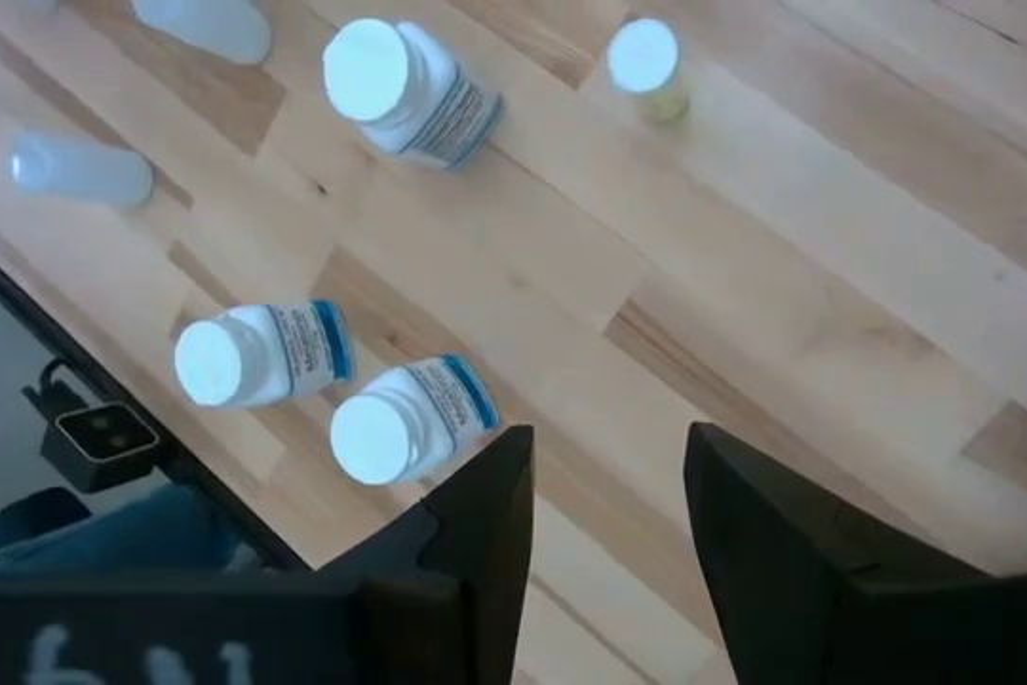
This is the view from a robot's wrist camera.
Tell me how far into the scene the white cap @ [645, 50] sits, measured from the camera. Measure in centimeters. 22.9 cm
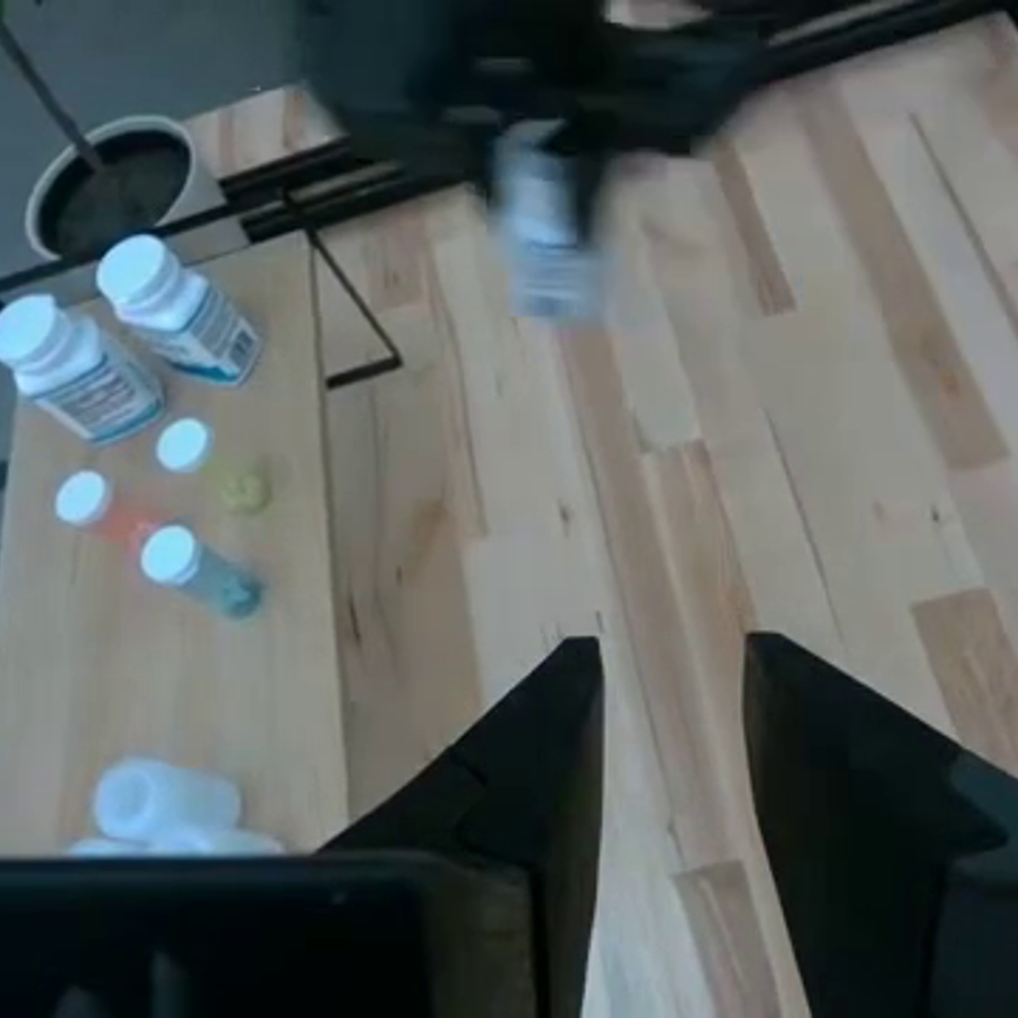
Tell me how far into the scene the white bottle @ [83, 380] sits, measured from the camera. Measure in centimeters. 48.2 cm
